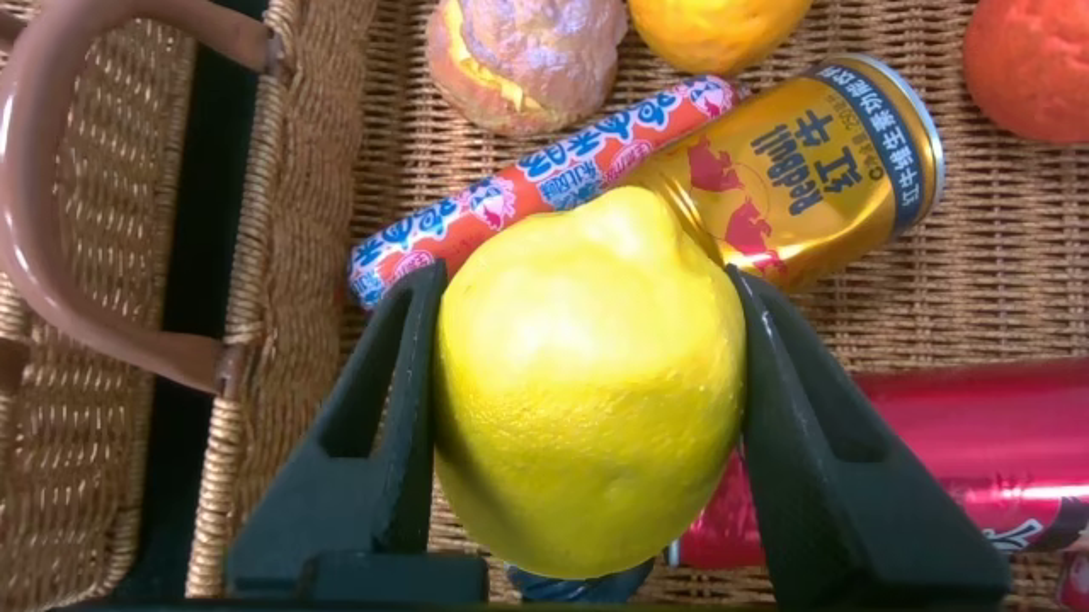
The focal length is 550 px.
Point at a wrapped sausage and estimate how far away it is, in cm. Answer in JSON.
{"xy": [545, 179], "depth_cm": 20.5}
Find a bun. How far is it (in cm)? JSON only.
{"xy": [523, 62], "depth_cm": 20.0}
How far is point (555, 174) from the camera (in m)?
0.205
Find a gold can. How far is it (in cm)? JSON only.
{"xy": [817, 170], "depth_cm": 16.2}
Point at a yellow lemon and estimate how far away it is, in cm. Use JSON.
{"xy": [586, 383], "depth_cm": 9.5}
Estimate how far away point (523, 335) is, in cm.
9.7
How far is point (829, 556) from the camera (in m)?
0.080
